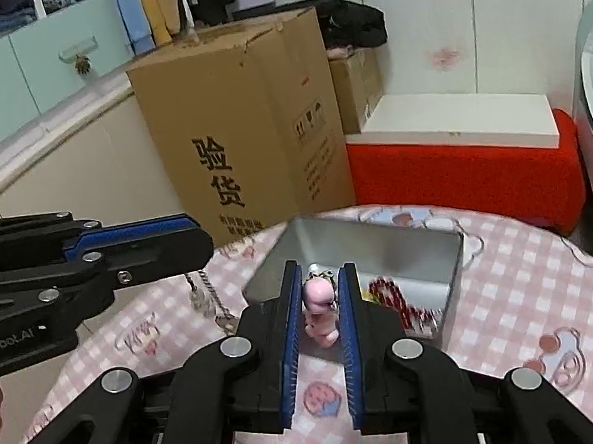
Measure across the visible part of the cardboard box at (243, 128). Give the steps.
Actual span ~ 52.5 cm
Opposite edges: (160, 154), (335, 100)
Span in pixels = sqrt((335 - 160)**2 + (154 - 100)**2) = 183 px
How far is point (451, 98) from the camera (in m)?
1.314
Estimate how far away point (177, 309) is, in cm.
35.1
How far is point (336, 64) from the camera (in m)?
1.120
